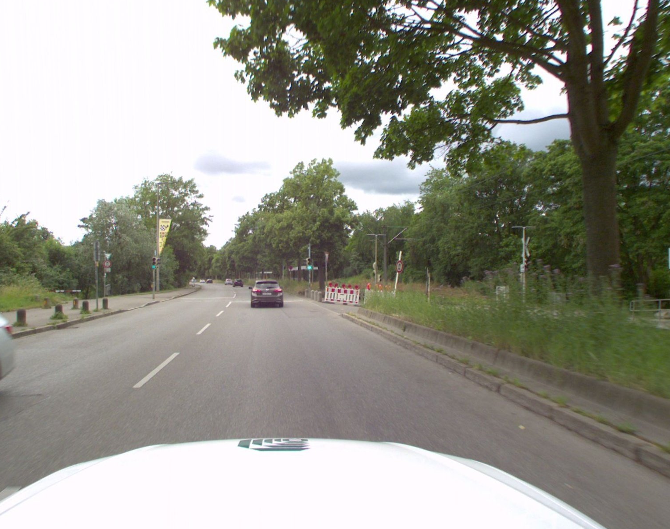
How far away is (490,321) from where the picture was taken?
762cm

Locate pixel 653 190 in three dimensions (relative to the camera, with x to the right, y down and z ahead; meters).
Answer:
(18.66, -4.33, 29.30)

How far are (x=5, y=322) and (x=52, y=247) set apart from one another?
133 feet

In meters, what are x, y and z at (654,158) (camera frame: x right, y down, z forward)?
(17.73, -5.90, 27.84)

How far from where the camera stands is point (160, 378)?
248 inches

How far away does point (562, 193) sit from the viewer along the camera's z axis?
120 ft

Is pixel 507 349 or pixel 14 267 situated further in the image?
pixel 14 267

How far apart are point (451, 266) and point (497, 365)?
141 feet

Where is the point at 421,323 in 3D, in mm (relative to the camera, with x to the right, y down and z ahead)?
(1994, 1409, 10819)

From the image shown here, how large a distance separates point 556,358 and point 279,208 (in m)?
40.1

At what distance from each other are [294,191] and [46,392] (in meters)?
35.4

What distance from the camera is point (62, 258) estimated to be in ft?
128

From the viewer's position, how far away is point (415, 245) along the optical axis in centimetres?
5679

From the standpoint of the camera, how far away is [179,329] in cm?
1250

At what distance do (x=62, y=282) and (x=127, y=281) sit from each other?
6410 millimetres

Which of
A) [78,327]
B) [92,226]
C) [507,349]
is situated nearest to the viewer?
[507,349]

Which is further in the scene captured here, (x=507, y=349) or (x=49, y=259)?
(x=49, y=259)

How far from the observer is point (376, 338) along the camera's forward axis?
1100 centimetres

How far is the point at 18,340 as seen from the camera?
17.5ft

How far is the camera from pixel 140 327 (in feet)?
43.3

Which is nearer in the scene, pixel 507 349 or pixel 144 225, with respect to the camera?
pixel 507 349

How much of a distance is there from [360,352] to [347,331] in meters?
3.47

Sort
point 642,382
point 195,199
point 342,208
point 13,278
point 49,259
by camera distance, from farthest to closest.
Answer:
point 195,199 → point 49,259 → point 342,208 → point 13,278 → point 642,382
